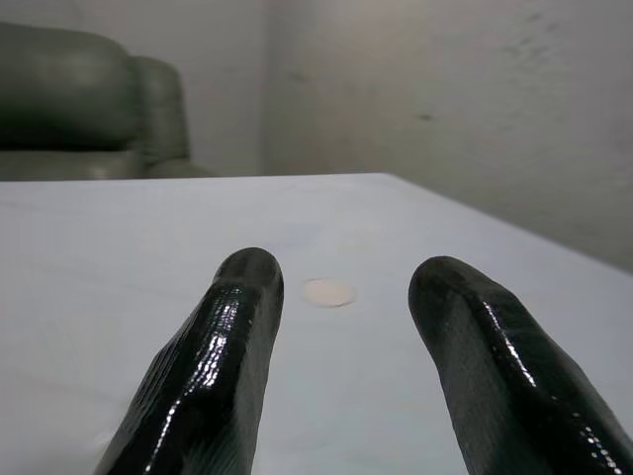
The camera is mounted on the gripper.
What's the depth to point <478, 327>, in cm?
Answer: 7.0 cm
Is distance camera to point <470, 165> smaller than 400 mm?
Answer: nope
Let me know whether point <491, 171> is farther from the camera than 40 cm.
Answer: yep
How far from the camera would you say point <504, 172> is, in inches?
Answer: 32.7 in
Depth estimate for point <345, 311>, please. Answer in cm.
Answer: 34.3 cm
